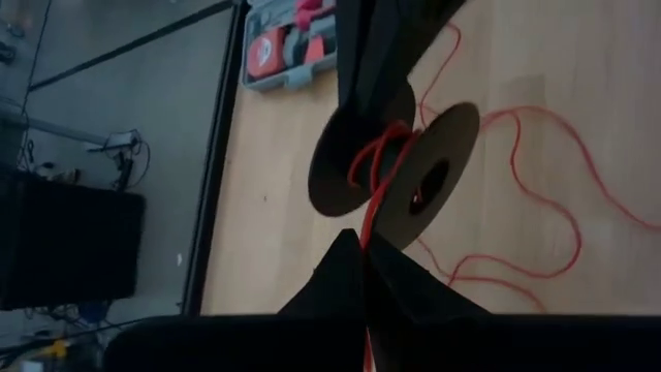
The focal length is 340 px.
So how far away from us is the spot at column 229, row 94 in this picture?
0.48 meters or so.
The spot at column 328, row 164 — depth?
It's 0.12 meters away.
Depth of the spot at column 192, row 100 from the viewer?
1.97 meters or so.
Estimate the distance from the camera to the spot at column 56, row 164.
It's roughly 2.90 meters from the lens.
